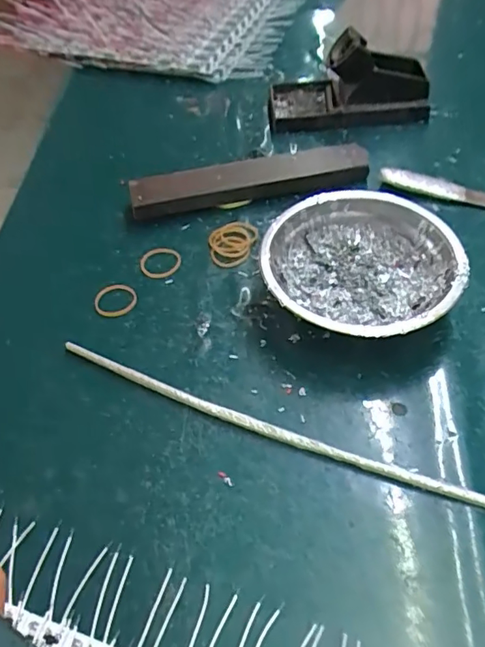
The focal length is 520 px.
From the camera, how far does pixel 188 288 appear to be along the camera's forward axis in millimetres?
376

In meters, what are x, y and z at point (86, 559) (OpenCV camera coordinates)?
(-0.079, 0.120, 0.263)

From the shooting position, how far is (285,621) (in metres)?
0.239

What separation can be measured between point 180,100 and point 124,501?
380mm

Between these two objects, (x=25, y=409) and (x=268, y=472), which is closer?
(x=268, y=472)

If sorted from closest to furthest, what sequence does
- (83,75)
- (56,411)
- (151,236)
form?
(56,411)
(151,236)
(83,75)

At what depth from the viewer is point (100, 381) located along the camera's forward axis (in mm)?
334

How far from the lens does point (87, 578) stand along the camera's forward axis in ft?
0.845

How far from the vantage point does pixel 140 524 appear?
10.75 inches

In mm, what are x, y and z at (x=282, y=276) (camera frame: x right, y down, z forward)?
(27, -32, 350)

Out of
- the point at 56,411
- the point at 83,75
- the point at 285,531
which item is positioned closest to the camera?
the point at 285,531

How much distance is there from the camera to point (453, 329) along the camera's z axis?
1.090 ft

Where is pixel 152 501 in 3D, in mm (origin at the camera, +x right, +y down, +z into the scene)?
(-49, 96, 281)

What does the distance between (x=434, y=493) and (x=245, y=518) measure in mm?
100

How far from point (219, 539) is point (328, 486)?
0.064m

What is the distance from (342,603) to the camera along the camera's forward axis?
0.802 feet

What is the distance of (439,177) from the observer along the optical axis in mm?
420

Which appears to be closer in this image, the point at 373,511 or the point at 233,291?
the point at 373,511

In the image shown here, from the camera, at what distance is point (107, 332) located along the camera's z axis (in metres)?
0.360

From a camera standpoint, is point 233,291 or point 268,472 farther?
point 233,291

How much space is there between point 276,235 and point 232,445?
14.5cm

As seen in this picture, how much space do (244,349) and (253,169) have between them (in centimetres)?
16.2

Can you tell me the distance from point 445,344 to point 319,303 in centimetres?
8.4
